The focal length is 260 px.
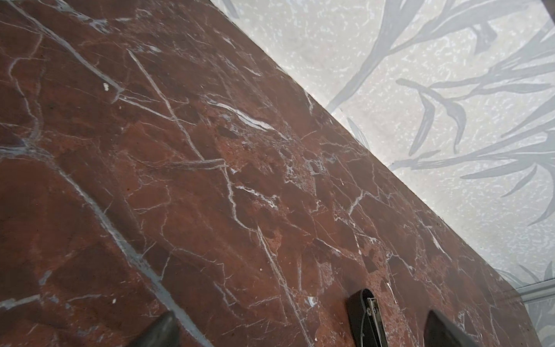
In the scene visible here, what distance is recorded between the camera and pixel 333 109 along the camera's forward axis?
1.832 ft

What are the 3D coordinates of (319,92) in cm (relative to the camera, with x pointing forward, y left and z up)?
(54.5, -9.1, 15.8)

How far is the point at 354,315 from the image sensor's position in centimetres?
27.9

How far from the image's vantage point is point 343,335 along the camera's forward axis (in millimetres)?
271

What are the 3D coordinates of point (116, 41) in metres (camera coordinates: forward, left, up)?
(0.298, 0.170, 0.131)

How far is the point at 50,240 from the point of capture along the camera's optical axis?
0.181 m

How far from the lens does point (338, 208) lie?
1.249 ft

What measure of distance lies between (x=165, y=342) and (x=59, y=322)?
12.0 cm

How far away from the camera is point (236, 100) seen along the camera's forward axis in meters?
0.369

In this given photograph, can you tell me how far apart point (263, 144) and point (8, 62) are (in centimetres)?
23.4

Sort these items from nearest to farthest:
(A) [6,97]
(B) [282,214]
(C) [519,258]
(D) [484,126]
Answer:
(A) [6,97] → (B) [282,214] → (D) [484,126] → (C) [519,258]

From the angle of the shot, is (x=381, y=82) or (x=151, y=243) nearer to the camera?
(x=151, y=243)

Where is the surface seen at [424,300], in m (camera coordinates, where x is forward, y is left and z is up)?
(0.393, -0.236, -0.189)

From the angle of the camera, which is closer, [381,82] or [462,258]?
[381,82]

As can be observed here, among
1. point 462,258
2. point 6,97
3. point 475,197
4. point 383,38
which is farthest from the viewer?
point 475,197

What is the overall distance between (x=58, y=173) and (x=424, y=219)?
59.8 cm

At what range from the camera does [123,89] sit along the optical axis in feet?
0.891

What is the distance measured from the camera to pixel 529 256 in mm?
660

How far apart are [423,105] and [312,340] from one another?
46.7 cm

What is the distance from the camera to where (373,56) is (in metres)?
0.483

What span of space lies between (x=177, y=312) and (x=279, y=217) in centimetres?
13.8

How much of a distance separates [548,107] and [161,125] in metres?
0.660

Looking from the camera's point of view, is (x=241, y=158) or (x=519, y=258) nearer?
(x=241, y=158)
